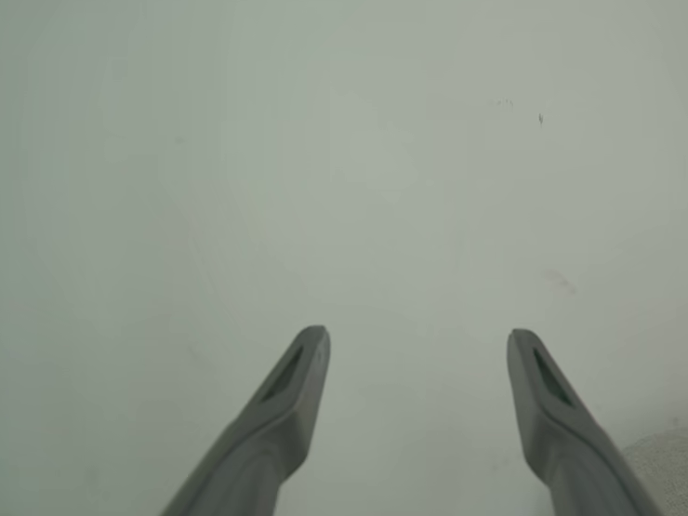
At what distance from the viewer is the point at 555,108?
1.336 feet

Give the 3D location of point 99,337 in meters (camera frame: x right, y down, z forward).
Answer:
(-0.288, 0.097, 0.588)

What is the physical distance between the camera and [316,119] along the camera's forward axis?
465mm

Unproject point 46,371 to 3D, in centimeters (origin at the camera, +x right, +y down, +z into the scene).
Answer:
(-36.9, 14.4, 61.8)

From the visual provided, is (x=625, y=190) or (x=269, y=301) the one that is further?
(x=269, y=301)

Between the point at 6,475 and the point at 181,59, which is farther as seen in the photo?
the point at 6,475

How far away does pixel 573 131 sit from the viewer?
1.336 feet

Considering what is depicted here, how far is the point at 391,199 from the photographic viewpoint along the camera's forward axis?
464mm

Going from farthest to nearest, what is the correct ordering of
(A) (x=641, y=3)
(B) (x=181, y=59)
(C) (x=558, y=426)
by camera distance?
(B) (x=181, y=59) > (A) (x=641, y=3) > (C) (x=558, y=426)

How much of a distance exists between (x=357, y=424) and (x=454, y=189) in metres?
0.297

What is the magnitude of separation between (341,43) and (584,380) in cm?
41.9

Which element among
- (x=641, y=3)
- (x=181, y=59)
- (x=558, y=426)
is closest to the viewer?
(x=558, y=426)

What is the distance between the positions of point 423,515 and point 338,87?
510 mm

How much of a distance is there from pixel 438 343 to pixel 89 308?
40.7cm

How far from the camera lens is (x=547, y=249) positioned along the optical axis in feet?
1.432

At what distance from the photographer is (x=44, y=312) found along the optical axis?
0.596 meters

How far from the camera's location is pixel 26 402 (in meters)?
0.640

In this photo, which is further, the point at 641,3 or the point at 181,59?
the point at 181,59

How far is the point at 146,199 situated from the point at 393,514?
0.475m

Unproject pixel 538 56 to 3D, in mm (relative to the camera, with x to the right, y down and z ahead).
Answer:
(172, -180, 402)

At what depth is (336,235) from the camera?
0.487 m

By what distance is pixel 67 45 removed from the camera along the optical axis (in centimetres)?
51.0

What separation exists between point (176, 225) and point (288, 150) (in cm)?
15.1
